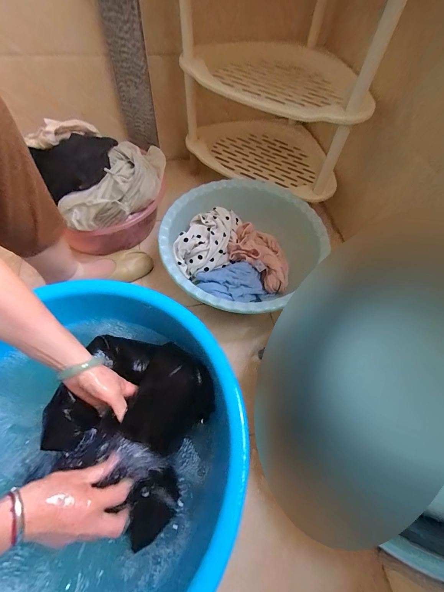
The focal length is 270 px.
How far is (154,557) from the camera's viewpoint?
36.0cm

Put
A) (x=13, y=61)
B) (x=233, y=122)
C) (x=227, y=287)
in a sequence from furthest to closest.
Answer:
(x=233, y=122) > (x=13, y=61) > (x=227, y=287)

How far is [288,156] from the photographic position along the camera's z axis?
2.850 ft

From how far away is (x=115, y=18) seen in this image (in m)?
0.591

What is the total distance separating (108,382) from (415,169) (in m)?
0.828

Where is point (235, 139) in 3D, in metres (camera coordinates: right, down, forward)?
(0.045, -0.516, 0.881)

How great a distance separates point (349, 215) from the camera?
37.26 inches

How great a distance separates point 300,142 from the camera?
875 millimetres

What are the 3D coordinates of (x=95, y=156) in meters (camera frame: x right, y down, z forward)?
(-0.262, -0.290, 0.554)

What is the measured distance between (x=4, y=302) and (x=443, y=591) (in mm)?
704

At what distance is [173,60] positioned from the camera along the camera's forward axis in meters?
0.682

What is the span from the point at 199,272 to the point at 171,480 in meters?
0.410

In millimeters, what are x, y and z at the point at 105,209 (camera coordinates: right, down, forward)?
(-255, -188, 584)

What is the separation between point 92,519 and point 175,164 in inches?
38.27

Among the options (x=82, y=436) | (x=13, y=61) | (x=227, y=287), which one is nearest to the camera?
(x=82, y=436)

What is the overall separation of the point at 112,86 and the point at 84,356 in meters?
0.735

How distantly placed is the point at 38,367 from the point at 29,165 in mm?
335

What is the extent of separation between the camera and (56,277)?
1.696 feet

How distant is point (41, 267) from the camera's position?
0.492 meters

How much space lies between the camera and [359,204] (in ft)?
2.922

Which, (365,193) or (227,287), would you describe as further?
(365,193)

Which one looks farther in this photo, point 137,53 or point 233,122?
point 233,122

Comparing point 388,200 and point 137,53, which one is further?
point 388,200
